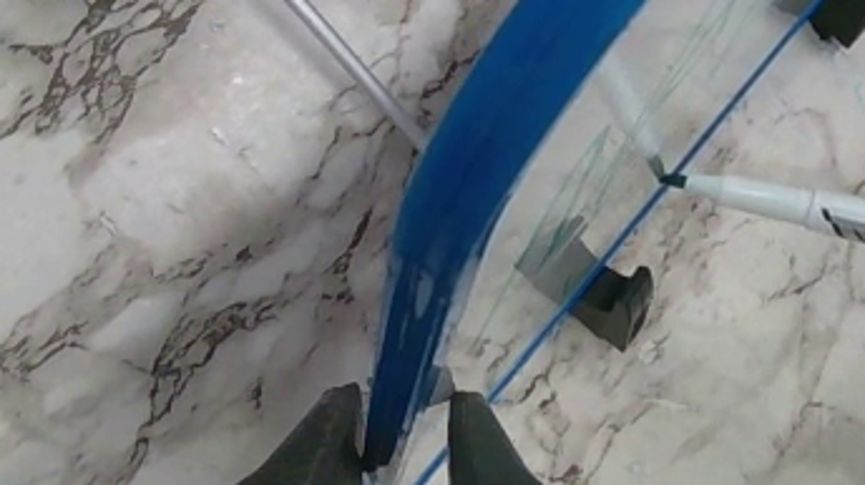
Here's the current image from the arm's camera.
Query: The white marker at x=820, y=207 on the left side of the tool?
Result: No.
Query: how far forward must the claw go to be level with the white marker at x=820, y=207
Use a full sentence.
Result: The fingertips would come level with the white marker at x=820, y=207 after a forward move of 3.1 inches.
